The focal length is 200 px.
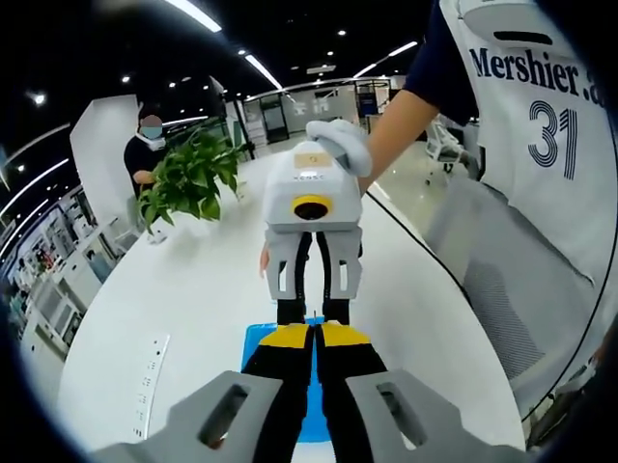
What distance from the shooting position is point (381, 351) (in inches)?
9.59

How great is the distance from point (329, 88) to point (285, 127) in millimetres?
1840

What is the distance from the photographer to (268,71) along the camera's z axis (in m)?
3.824

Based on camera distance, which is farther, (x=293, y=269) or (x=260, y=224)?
(x=260, y=224)

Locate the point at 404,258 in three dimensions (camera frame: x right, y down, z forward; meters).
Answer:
(0.190, 0.052, 0.385)

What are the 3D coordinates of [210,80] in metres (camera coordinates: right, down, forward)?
(-0.797, -1.207, 1.118)

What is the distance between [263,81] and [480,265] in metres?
6.027

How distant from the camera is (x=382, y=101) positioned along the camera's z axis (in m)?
4.997

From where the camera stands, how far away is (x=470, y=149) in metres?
2.608

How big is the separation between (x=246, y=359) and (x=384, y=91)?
22.459 ft

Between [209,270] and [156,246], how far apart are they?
42.7 cm

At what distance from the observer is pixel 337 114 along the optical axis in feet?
17.485

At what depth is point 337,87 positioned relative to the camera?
488.3 cm

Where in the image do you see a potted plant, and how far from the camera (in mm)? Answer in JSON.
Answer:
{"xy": [188, 177], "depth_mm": 469}

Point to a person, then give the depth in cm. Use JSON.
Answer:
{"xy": [146, 145], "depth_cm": 93.2}

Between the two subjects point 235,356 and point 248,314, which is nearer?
point 235,356

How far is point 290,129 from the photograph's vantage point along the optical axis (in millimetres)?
5574

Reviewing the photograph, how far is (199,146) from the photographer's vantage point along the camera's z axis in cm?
52.9

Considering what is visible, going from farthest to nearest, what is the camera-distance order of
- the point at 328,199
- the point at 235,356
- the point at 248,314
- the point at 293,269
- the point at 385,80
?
the point at 385,80
the point at 248,314
the point at 235,356
the point at 293,269
the point at 328,199
